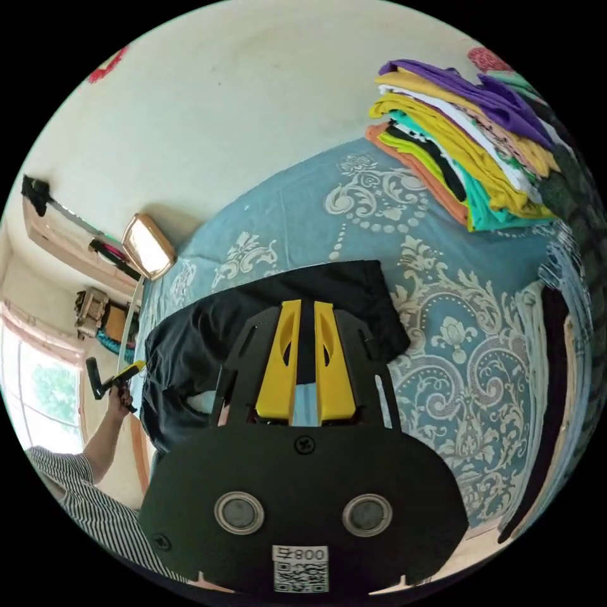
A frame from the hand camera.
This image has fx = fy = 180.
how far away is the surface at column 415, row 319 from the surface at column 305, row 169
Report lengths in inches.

19.5 in.

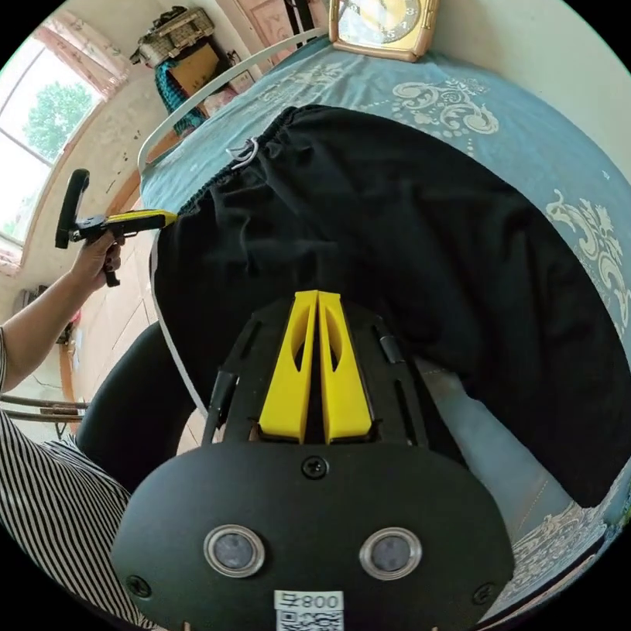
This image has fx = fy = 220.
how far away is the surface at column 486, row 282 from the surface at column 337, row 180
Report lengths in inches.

8.2 in.

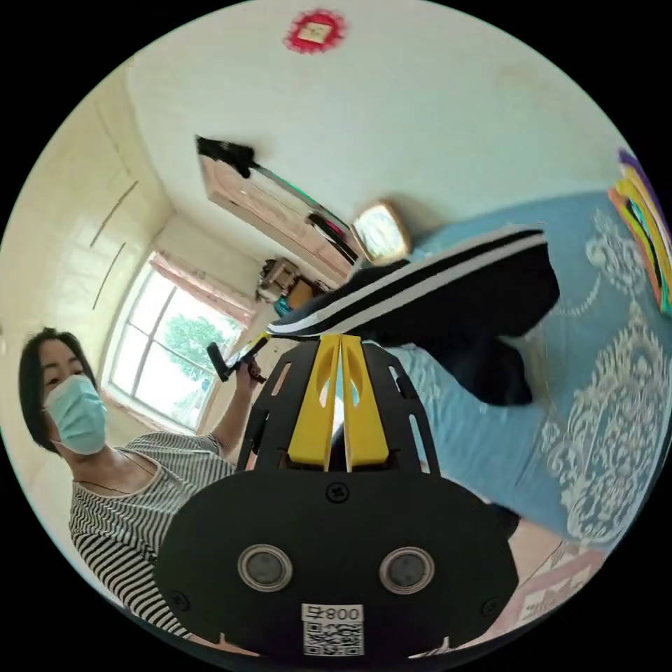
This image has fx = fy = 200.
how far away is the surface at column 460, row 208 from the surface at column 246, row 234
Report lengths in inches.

89.0 in.

